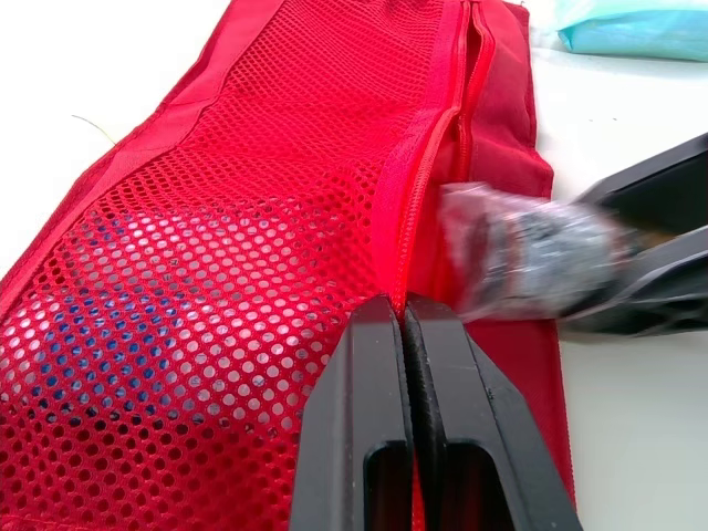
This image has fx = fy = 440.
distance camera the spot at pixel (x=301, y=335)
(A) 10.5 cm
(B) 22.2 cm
(A) 10.5 cm
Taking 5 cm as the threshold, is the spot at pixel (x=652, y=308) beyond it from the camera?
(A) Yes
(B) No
(A) Yes
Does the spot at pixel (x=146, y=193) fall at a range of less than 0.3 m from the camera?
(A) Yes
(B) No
(A) Yes
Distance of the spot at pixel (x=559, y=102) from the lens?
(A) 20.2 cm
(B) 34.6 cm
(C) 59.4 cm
(A) 20.2 cm
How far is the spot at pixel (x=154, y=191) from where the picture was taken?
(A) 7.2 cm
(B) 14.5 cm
(B) 14.5 cm
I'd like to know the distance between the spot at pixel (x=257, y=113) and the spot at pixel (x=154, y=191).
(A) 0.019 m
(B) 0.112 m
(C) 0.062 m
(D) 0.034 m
(C) 0.062 m
